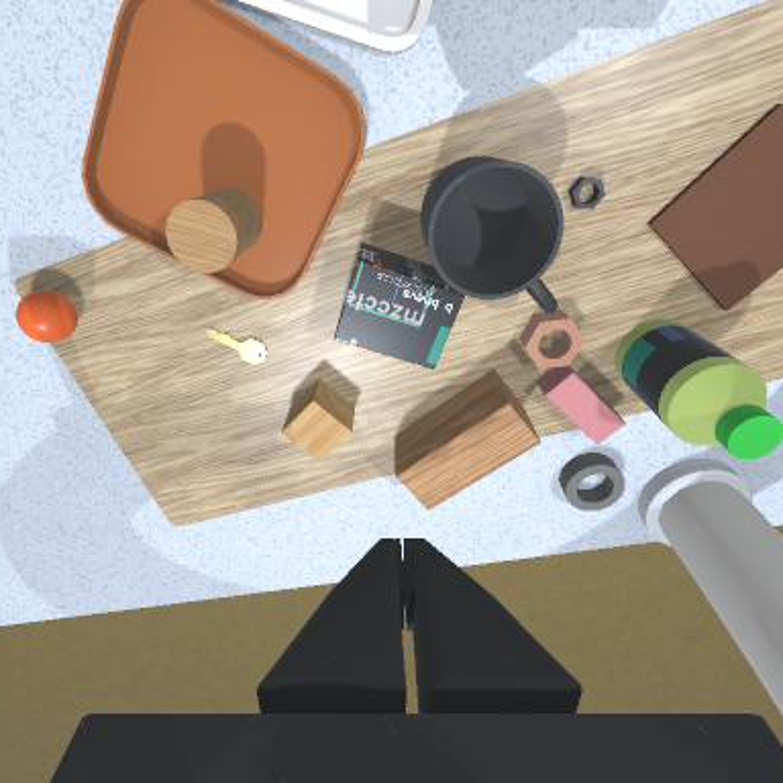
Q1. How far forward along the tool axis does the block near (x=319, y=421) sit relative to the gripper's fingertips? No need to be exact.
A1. 22 centimeters.

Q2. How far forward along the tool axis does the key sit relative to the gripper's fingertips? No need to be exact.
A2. 26 centimeters.

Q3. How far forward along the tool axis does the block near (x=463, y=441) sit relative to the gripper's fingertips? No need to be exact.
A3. 19 centimeters.

